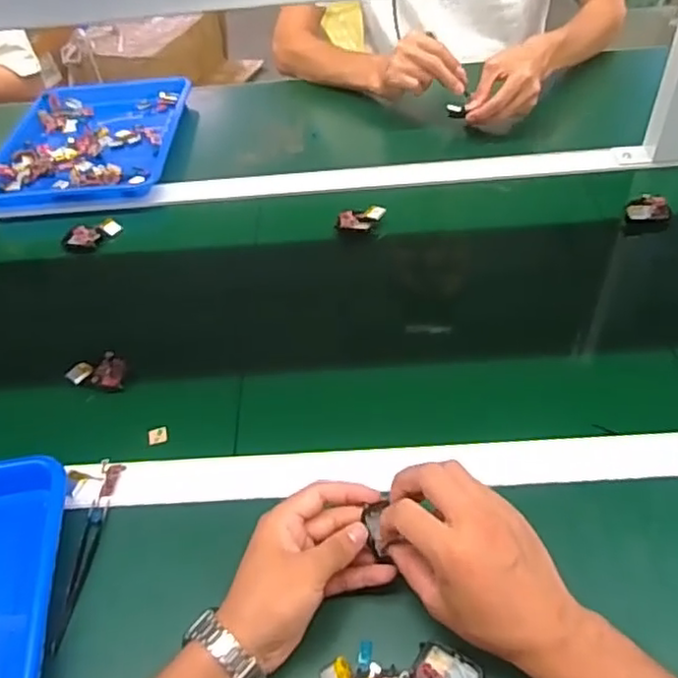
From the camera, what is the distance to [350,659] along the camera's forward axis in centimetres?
43.8

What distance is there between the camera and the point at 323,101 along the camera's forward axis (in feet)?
3.38

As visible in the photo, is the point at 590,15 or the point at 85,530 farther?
the point at 590,15

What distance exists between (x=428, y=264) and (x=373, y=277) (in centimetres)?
11.7

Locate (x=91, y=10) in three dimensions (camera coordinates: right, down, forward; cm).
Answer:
(-11.6, -15.3, 30.1)

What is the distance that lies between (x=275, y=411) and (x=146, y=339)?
2.660 ft

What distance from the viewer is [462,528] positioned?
0.39m

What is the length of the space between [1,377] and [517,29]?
1173 mm

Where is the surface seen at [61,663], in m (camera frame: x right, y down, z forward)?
(-0.196, 0.230, 0.455)

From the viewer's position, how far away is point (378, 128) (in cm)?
97.6

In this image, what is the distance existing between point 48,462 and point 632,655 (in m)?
0.43

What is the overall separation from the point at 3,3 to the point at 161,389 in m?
0.37

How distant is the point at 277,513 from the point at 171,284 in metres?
1.00

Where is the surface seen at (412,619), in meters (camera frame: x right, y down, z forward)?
(0.052, 0.196, 0.450)

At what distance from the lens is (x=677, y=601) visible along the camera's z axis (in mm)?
444

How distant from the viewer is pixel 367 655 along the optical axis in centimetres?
43.8

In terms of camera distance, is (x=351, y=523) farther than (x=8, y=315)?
No

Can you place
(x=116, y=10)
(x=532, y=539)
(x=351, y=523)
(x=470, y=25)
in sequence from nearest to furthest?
(x=116, y=10)
(x=532, y=539)
(x=351, y=523)
(x=470, y=25)

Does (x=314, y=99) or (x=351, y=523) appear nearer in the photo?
(x=351, y=523)

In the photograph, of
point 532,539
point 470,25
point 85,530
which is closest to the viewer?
point 532,539

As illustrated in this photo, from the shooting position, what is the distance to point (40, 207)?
82.6cm

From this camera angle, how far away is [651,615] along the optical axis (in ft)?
1.44

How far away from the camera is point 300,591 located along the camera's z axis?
401mm
